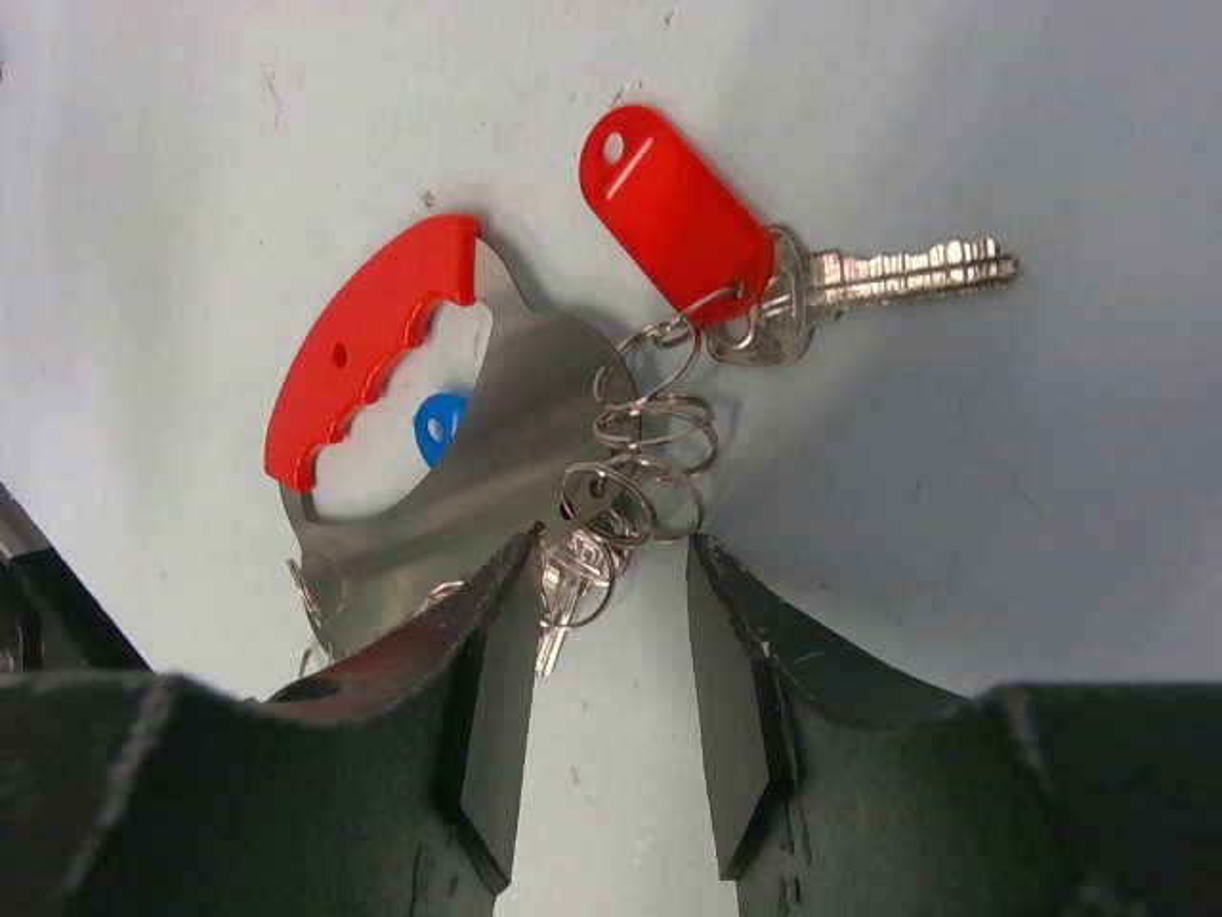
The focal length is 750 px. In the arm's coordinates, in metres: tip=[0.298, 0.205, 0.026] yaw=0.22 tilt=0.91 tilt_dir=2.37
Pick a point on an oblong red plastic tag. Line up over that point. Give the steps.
Oblong red plastic tag: at (716, 220)
Where the gripper would land: (640, 536)
Gap right in the picture ~ 0.019 m
Gap up in the picture ~ 0.062 m
Picture right, in the arm's axes = (cos(yaw), sin(yaw)) = (cos(0.22), sin(0.22)) = (0.976, 0.218)
Picture up, in the arm's axes = (-sin(yaw), cos(yaw)) = (-0.218, 0.976)
Move = gap right * picture right + gap up * picture up = 0.019 * (0.976, 0.218) + 0.062 * (-0.218, 0.976) = (0.005, 0.065) m
Target = tip + move = (0.298, 0.205) + (0.005, 0.065) = (0.303, 0.270) m
Distance to move = sqrt(0.005**2 + 0.065**2) = 0.065 m
Lined up before moving (within 0.02 m)? 0.065 >= 0.02, so no
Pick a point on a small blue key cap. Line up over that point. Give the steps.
Small blue key cap: at (443, 425)
Where the gripper would land: (640, 536)
Gap right in the picture ~ -0.055 m
Gap up in the picture ~ 0.020 m
Picture right, in the arm's axes = (cos(yaw), sin(yaw)) = (cos(0.22), sin(0.22)) = (0.976, 0.218)
Picture up, in the arm's axes = (-sin(yaw), cos(yaw)) = (-0.218, 0.976)
Move = gap right * picture right + gap up * picture up = -0.055 * (0.976, 0.218) + 0.020 * (-0.218, 0.976) = (-0.058, 0.008) m
Target = tip + move = (0.298, 0.205) + (-0.058, 0.008) = (0.240, 0.213) m
Distance to move = sqrt((-0.058)**2 + 0.008**2) = 0.059 m
Lined up before moving (within 0.02 m)? 0.059 >= 0.02, so no
